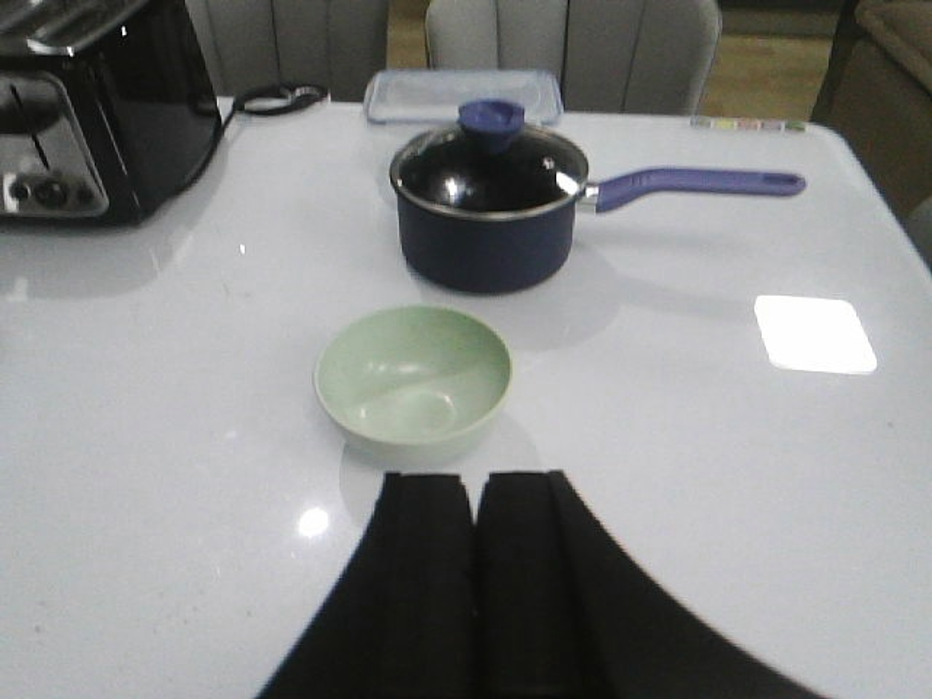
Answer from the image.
In this image, is the green bowl @ column 412, row 382 narrower than 8 centimetres? Return a boolean.

false

